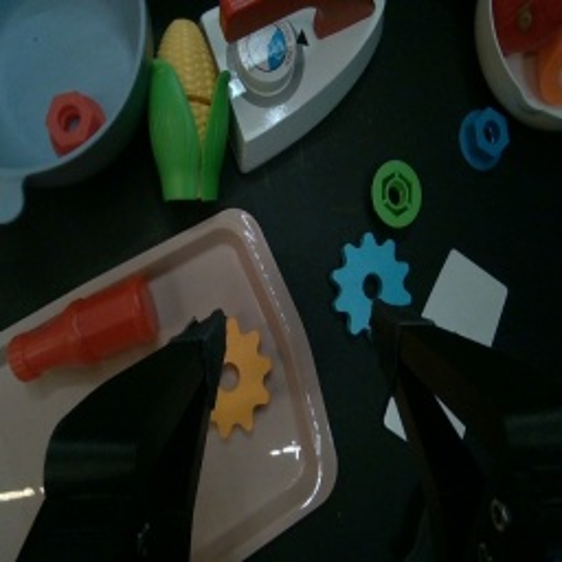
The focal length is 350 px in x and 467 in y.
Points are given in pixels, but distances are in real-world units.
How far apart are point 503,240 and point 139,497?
0.265 m

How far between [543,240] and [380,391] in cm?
15.1

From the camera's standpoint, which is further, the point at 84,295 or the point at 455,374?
the point at 84,295

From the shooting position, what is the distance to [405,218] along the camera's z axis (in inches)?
8.97

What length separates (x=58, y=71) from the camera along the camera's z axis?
215 mm

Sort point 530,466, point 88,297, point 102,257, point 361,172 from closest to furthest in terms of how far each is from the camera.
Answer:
point 530,466 → point 88,297 → point 102,257 → point 361,172

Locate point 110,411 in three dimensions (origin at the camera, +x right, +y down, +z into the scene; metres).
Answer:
(-0.039, 0.022, 0.077)

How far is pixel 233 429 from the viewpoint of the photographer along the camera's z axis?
0.212 meters

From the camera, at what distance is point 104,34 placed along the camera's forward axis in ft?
0.722

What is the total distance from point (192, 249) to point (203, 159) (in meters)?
0.045

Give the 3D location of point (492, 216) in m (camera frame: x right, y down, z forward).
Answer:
(0.152, -0.034, 0.248)

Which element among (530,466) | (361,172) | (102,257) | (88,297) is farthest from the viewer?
(361,172)

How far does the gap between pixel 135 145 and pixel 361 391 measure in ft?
0.623

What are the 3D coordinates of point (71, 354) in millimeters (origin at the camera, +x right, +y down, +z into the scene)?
(-114, 30, 185)

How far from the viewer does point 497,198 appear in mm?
250

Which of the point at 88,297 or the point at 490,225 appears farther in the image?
the point at 490,225

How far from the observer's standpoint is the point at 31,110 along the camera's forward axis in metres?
0.210

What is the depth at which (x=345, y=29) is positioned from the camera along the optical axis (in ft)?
0.716

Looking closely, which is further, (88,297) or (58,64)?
(58,64)

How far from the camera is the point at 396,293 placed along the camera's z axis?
0.227 m

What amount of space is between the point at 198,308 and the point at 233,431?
0.061 m

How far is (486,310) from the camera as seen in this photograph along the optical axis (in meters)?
0.239

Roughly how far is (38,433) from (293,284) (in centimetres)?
16.5
